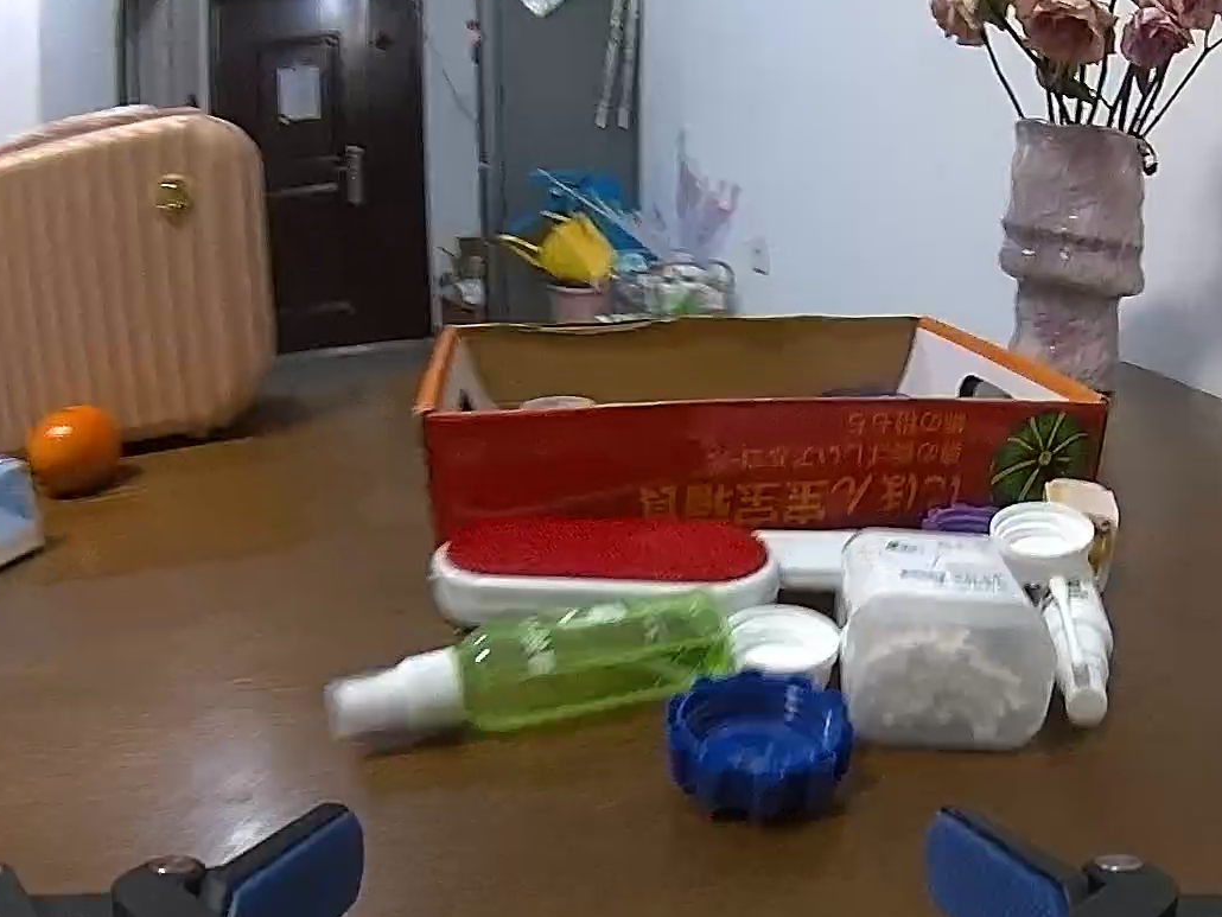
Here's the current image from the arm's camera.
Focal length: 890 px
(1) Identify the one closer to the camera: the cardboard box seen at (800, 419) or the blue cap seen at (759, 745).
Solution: the blue cap
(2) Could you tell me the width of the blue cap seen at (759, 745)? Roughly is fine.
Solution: 5 cm
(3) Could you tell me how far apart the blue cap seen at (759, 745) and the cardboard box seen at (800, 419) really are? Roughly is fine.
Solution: 17 cm
